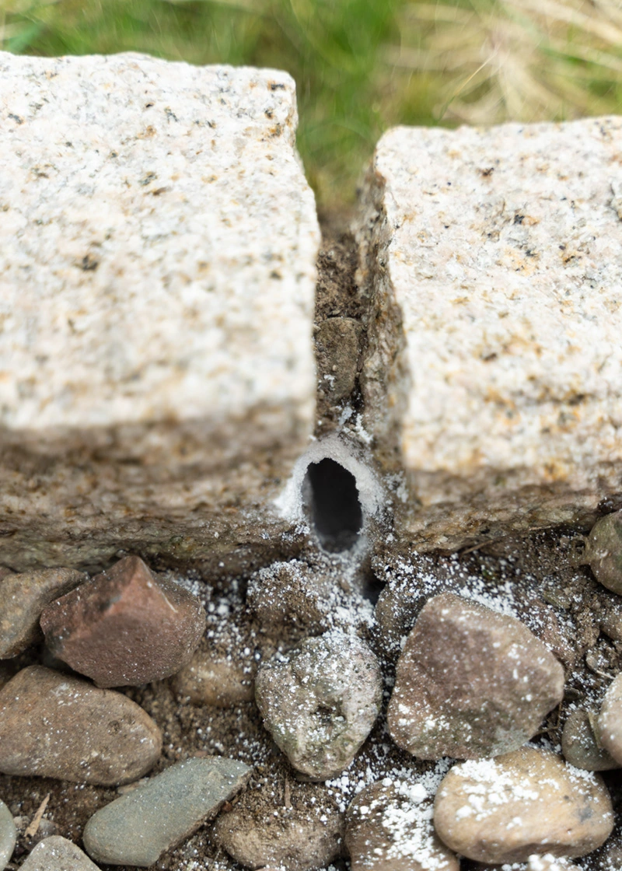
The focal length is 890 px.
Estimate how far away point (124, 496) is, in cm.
20.3
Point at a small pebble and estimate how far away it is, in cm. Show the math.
Pixel: (470, 682)
Endpoints: (387, 718), (549, 652)
Span in the image = √((549 - 387)² + (718 - 652)²) = 175 px
Actual span ≈ 4.3 cm
Distance from the camera = focal length · actual span / span in the image = 890 · 4.3 / 175 = 21.9 cm
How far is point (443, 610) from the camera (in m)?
0.22
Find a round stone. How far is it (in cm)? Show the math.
Pixel: (521, 807)
Endpoints: (434, 807), (612, 807)
Span in the image = 612 - 434 = 178 px
Actual span ≈ 4.2 cm
Distance from the camera = focal length · actual span / span in the image = 890 · 4.2 / 178 = 21.0 cm
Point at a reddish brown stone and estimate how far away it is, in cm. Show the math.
Pixel: (124, 626)
Endpoints: (43, 630), (203, 621)
Span in the image = √((203 - 43)² + (630 - 621)²) = 160 px
Actual span ≈ 3.9 cm
Distance from the camera = focal length · actual span / span in the image = 890 · 3.9 / 160 = 21.7 cm
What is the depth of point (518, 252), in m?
0.23
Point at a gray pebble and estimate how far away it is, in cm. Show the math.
Pixel: (162, 812)
Endpoints: (89, 854), (244, 764)
Span in the image = √((244 - 89)² + (854 - 764)²) = 179 px
Actual span ≈ 4.4 cm
Distance from the camera = focal length · actual span / span in the image = 890 · 4.4 / 179 = 21.9 cm
